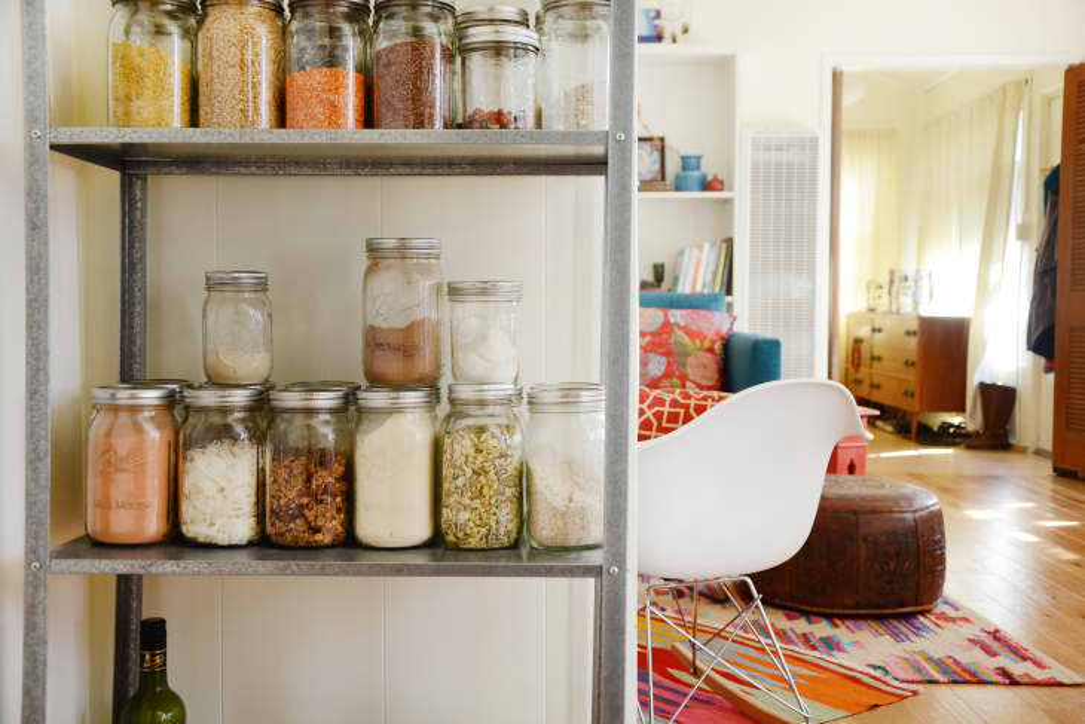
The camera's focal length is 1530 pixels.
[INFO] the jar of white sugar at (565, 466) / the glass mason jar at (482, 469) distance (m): 0.1
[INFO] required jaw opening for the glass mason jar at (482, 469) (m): 0.1
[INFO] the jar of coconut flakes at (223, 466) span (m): 0.2
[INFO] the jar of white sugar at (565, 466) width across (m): 0.1
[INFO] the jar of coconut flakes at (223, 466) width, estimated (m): 0.1
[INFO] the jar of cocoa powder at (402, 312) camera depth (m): 1.7
